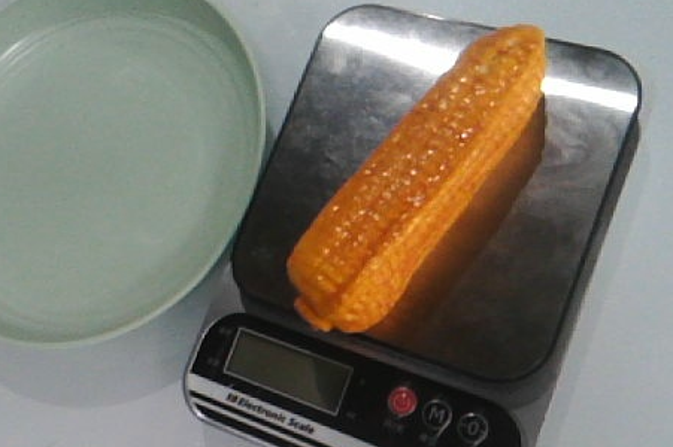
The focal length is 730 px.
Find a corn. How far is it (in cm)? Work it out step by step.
Pixel: (361, 251)
Endpoints: (309, 322), (529, 26)
Apparent span = √((529 - 309)² + (322 - 26)²) = 369 px
Real span ≈ 13.7 cm
Depth = focal length × real span / apparent span = 730 × 13.7 / 369 = 27.1 cm
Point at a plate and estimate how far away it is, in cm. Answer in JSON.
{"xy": [82, 160], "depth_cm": 38.7}
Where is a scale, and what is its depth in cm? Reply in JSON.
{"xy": [394, 407], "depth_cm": 30.2}
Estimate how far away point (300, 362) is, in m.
0.316
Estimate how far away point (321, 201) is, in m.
0.314
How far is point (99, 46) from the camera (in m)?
0.395
